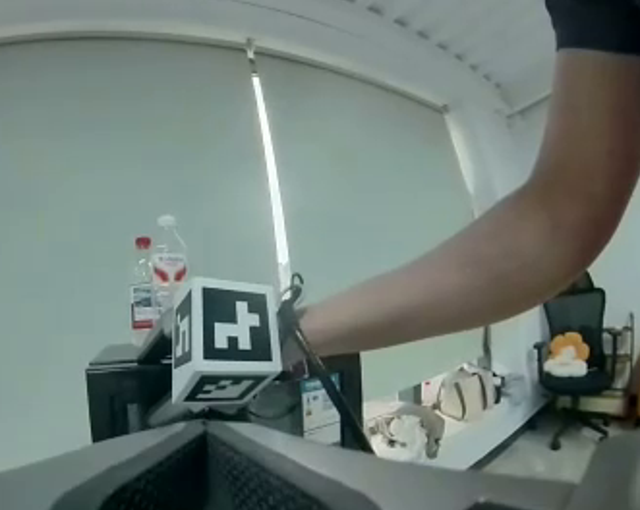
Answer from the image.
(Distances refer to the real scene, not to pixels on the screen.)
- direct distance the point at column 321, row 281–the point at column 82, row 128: 1.290 meters
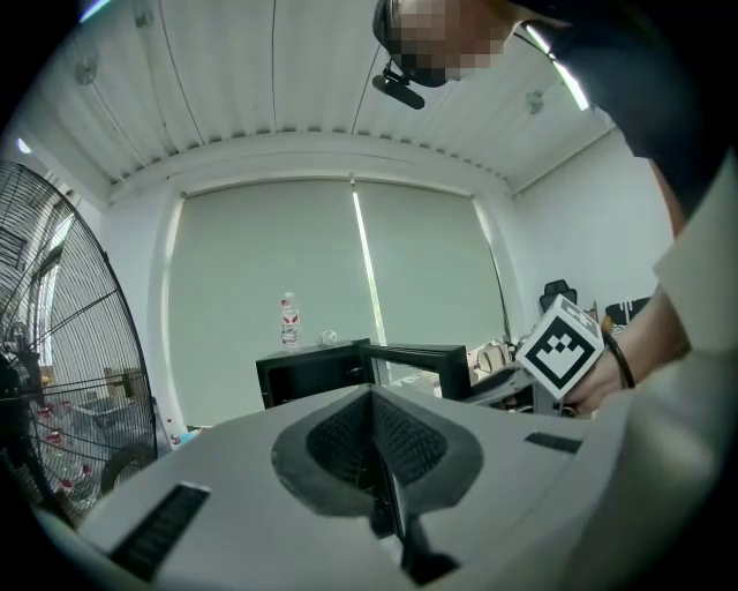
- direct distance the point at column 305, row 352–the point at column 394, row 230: 1.430 meters
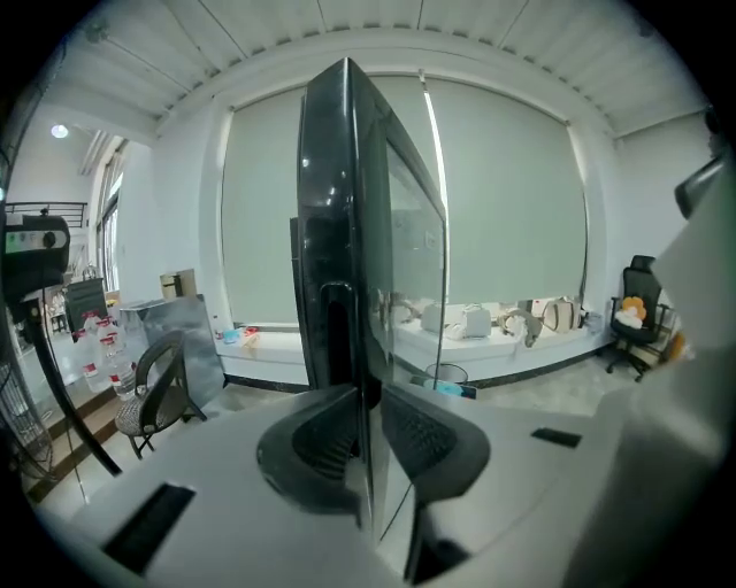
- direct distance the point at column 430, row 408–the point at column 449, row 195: 1.337 meters
